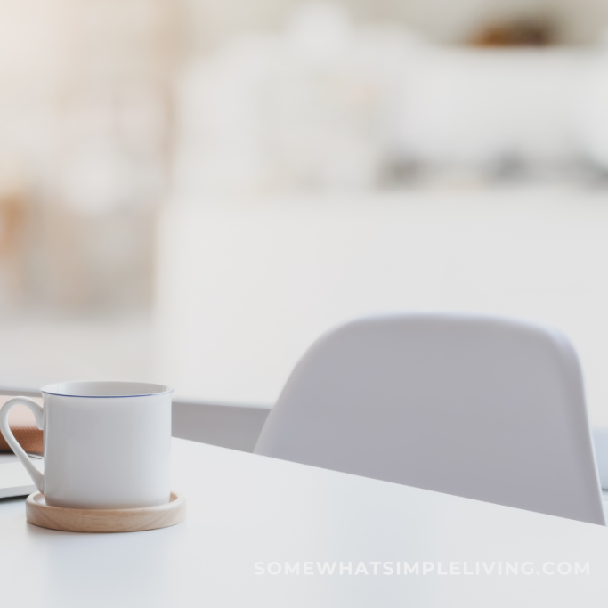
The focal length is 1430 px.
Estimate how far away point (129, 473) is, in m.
0.846
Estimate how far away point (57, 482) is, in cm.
85.3
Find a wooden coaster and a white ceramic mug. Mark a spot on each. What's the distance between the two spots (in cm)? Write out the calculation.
Wooden coaster: pixel (104, 517), depth ≈ 83.8 cm
White ceramic mug: pixel (100, 444), depth ≈ 84.2 cm
Offset across the image ≈ 4.2 cm
Depth offset = 84.2 - 83.8 = 0.4 cm
Straight-line distance = √(offset across the image² + depth offset²) = √(4.2² + 0.4²) = 4.2 cm
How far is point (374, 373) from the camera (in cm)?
126.3
